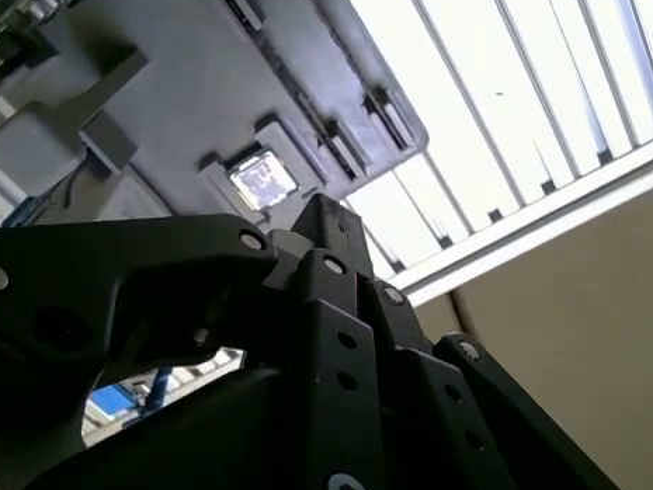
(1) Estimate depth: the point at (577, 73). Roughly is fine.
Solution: 0.35 m
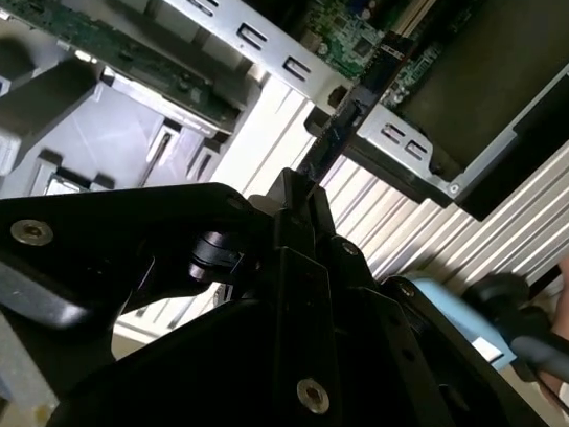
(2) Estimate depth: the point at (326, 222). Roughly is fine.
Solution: 0.13 m
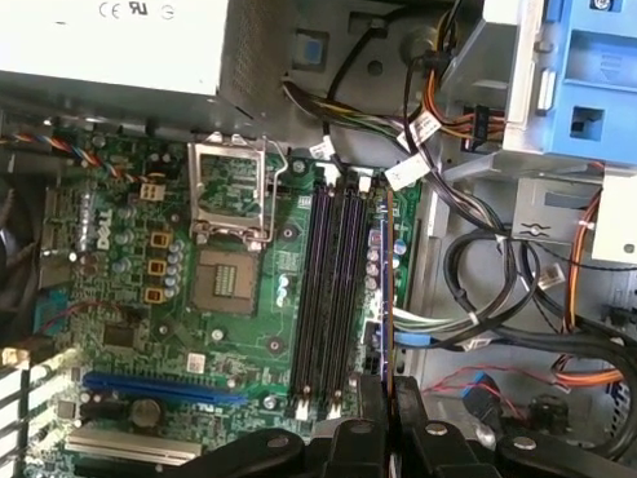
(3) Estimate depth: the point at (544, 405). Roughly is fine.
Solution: 0.32 m
